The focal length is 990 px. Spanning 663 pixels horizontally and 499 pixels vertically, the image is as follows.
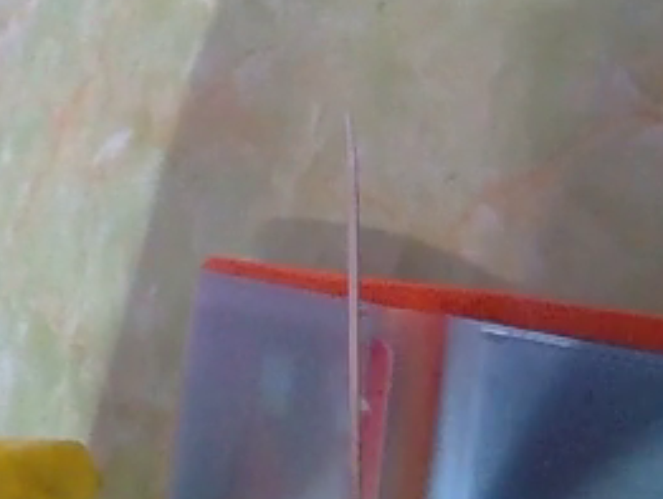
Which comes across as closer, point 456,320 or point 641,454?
point 641,454

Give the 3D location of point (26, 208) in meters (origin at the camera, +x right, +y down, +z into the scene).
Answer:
(-0.112, -0.015, 0.361)

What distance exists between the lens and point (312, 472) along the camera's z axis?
18.1 centimetres

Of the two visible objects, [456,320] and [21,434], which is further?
[21,434]

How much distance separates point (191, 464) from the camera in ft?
0.760

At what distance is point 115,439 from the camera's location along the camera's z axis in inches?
10.69

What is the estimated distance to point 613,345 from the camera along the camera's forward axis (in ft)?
0.442

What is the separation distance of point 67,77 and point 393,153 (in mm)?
196

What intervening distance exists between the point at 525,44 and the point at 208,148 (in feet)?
0.354

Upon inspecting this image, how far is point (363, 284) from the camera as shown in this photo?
0.606 ft

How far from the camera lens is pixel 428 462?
162 millimetres

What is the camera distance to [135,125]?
28.8 centimetres

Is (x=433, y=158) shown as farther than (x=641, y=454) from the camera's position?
Yes

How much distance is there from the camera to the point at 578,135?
14.8cm

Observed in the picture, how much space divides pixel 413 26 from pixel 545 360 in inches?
2.86

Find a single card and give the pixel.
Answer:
(355,315)

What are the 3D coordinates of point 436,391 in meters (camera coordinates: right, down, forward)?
(0.017, 0.023, 0.163)

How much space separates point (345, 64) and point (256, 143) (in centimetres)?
3.6
